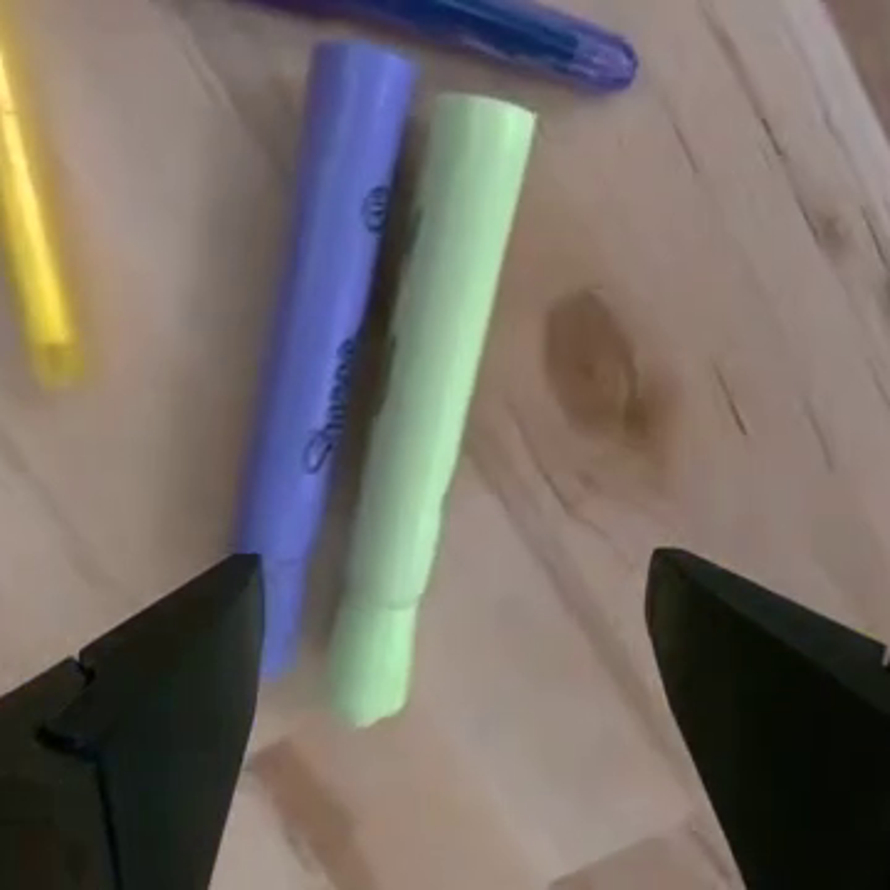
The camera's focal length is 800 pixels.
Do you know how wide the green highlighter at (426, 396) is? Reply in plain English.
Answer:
A grasp on the green highlighter at (426, 396) requires a jaw opening of about 1.6 cm.
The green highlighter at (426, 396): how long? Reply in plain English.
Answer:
The true length of the green highlighter at (426, 396), not its pixel size, is 12.3 cm.
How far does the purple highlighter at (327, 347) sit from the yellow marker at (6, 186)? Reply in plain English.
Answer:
Going straight from the yellow marker to the purple highlighter at (327, 347) covers 6.7 cm.
